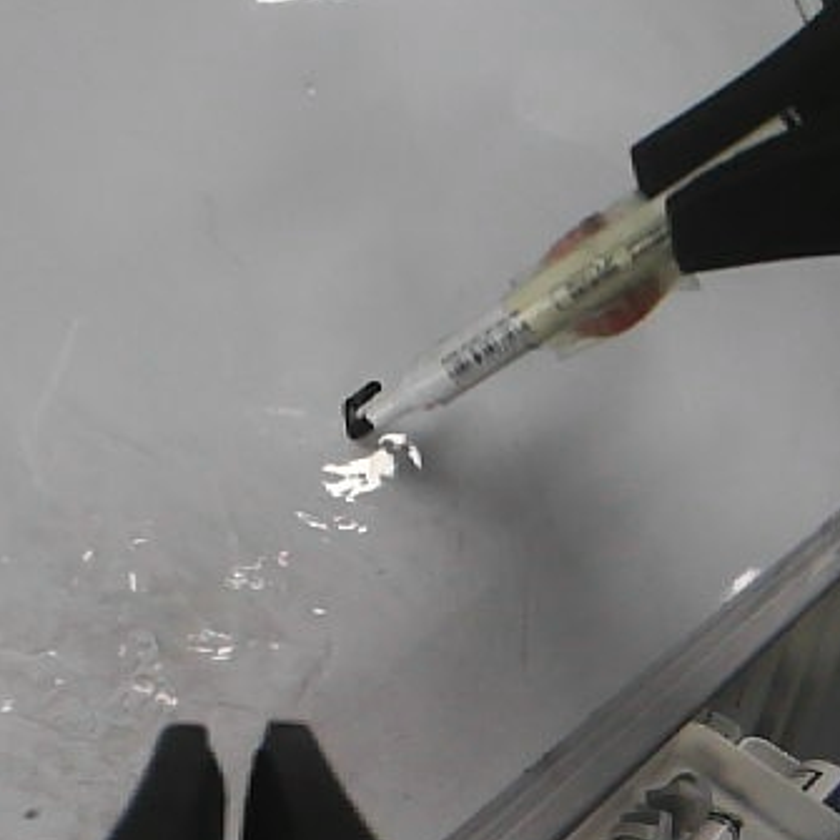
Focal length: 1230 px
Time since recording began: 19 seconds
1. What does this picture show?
Black gripper fingers hold a pale, tube-like item with printed markings over a shiny grey surface, with another pair of dark fingertips at the bottom edge and a metal-edged area with assorted items in the lower right corner.
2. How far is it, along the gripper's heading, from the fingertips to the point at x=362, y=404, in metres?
Approximately 0.233 m.
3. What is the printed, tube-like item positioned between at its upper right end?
It is between two black gripper fingers.
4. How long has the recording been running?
19 seconds
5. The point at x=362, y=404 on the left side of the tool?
Nope
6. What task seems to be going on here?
Handling a slim item with a gripper
